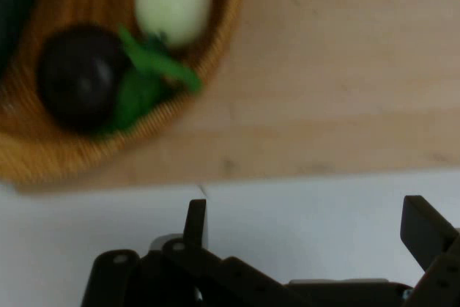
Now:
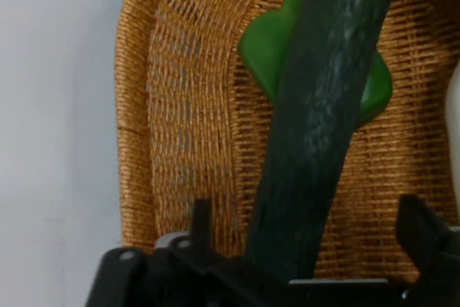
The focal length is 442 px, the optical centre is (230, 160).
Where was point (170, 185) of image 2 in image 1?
out of view
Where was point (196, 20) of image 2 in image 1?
out of view
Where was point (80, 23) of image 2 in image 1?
out of view
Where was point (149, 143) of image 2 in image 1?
out of view
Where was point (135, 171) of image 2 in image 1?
out of view
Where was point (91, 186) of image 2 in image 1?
out of view
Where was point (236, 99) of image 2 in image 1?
out of view
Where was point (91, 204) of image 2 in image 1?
out of view
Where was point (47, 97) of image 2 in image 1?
out of view
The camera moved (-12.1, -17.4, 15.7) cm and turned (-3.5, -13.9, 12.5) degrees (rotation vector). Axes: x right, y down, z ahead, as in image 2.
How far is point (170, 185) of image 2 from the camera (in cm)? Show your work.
Match in image 1: out of view, so can't triangulate
Estimated depth ≈ 28.5 cm
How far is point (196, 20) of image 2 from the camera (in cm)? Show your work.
Match in image 1: out of view, so can't triangulate
Estimated depth ≈ 30.3 cm
